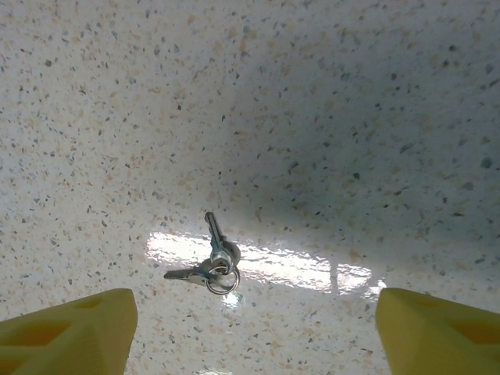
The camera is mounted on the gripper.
| the key @ (215, 260) from gripper fingertips (mm) | 56 |
